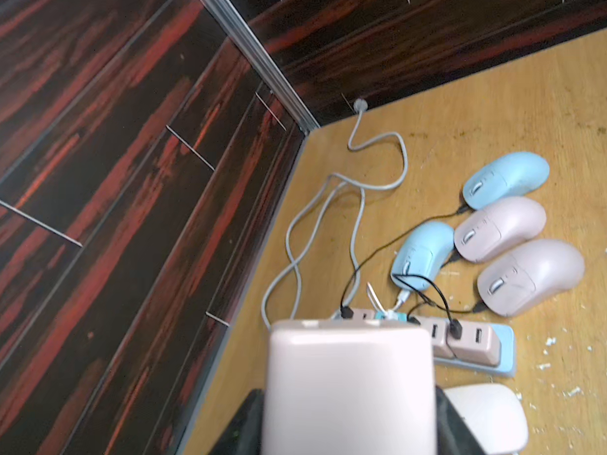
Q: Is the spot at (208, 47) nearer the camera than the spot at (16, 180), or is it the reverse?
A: the spot at (16, 180)
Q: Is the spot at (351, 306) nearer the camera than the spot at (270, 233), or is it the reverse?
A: the spot at (351, 306)
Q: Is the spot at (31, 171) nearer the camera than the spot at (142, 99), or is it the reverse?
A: the spot at (31, 171)
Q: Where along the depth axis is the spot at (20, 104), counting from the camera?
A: 45.5 centimetres
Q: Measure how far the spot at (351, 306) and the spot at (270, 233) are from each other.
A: 27.9 centimetres
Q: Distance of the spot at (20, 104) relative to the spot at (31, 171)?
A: 8.0 centimetres
